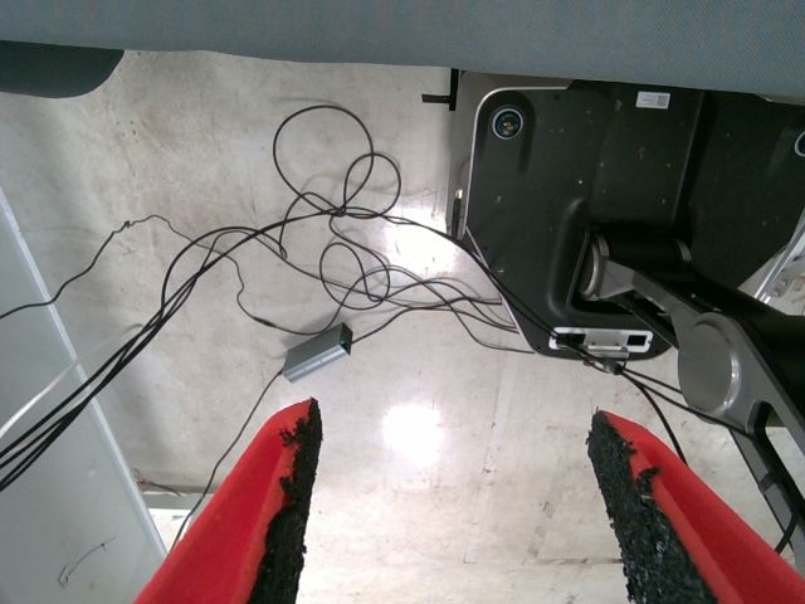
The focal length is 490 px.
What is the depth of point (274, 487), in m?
0.074
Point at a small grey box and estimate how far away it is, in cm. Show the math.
Position in the image: (317, 354)
Edge pixels: (281, 370), (351, 335)
Apparent size = √((351 - 281)² + (370 - 335)²) = 78 px
True size ≈ 22.0 cm
Distance = focal length · true size / apparent size = 490 · 22.0 / 78 = 138.2 cm
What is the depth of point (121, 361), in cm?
70.2
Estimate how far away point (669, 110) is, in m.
0.813
